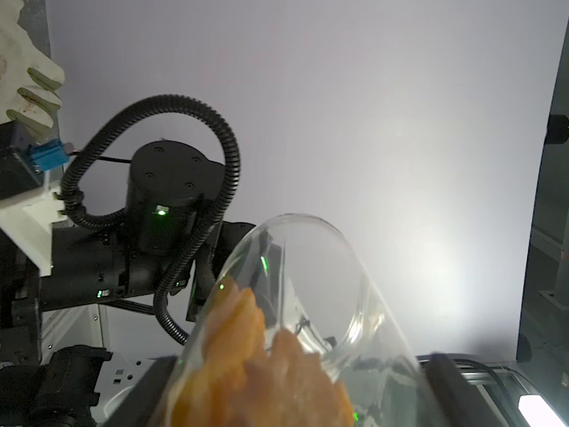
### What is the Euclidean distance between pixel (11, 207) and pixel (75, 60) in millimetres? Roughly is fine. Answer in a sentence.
In the real scene, pixel (11, 207) and pixel (75, 60) are separated by 539 mm, point to point.

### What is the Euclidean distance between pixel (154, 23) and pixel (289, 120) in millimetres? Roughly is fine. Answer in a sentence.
In the real scene, pixel (154, 23) and pixel (289, 120) are separated by 289 mm, point to point.

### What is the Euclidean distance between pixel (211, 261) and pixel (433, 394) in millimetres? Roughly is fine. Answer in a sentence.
In the real scene, pixel (211, 261) and pixel (433, 394) are separated by 221 mm, point to point.

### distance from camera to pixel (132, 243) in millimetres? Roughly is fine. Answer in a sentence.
Pixel (132, 243) is at a depth of 261 mm.

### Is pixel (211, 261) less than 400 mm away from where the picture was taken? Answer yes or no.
yes

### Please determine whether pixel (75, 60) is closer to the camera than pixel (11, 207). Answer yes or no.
no

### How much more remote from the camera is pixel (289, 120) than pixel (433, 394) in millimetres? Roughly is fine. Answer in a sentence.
Subtracting the depth of pixel (433, 394) from that of pixel (289, 120) gives 612 mm.

